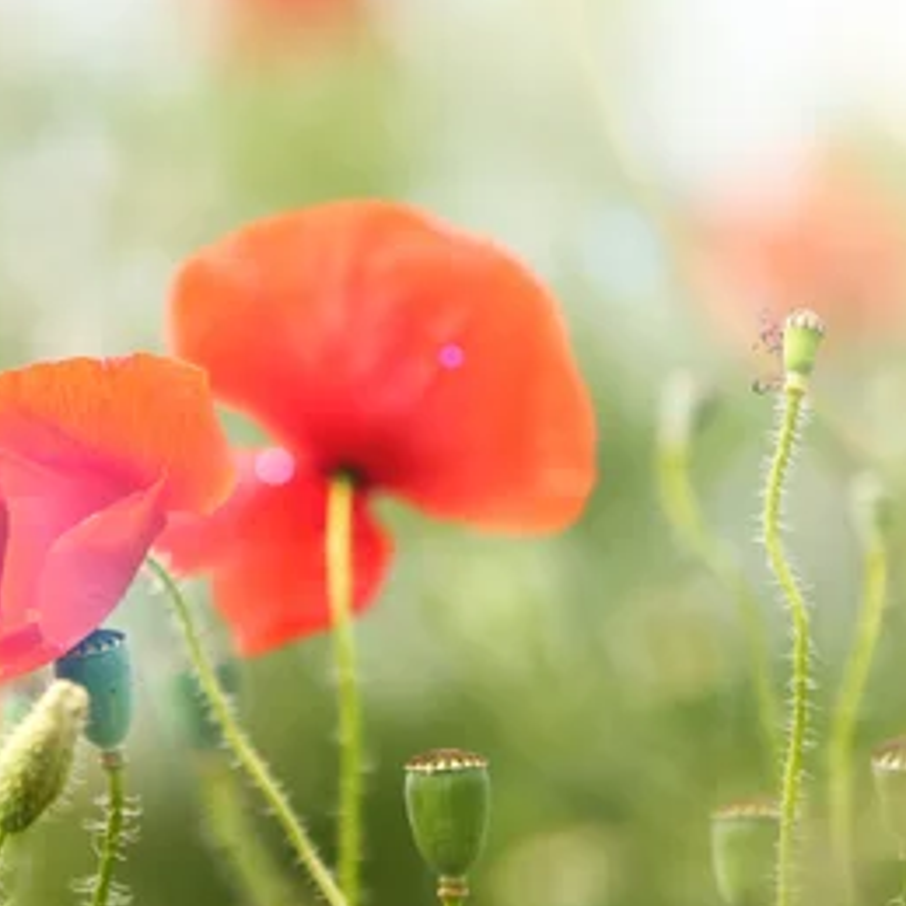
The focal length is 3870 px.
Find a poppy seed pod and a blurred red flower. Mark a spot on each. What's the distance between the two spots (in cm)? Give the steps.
Poppy seed pod: at (36, 757), depth ≈ 48.4 cm
Blurred red flower: at (372, 400), depth ≈ 60.1 cm
Offset in the image plane ≈ 6.5 cm
Depth offset = 60.1 - 48.4 = 11.7 cm
Total distance = √(offset in the image plane² + depth offset²) = √(6.5² + 11.7²) = 13.4 cm
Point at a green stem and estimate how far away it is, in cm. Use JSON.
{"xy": [348, 809], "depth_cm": 53.6}
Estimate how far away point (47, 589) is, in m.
0.518
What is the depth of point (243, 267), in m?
0.587
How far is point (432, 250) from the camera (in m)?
0.587
